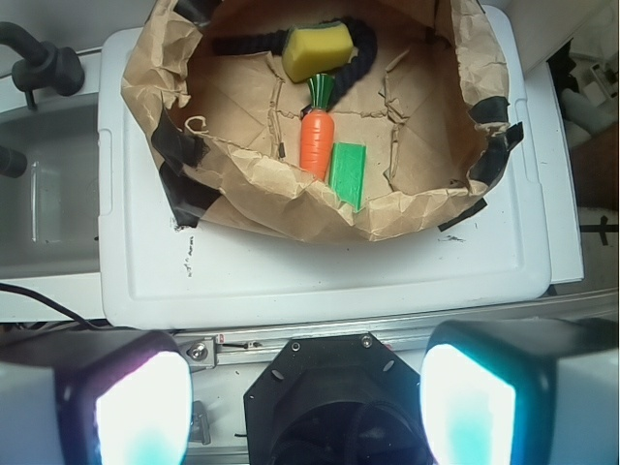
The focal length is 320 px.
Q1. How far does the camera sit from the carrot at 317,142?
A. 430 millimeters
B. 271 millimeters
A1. B

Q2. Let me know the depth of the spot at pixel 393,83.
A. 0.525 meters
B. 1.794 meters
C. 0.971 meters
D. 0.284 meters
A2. D

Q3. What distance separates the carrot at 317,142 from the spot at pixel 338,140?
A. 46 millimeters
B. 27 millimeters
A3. B

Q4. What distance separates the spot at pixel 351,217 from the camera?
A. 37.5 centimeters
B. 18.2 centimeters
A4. B

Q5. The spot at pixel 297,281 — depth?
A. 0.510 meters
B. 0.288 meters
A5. B

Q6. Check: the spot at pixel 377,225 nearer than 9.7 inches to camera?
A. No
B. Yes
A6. B

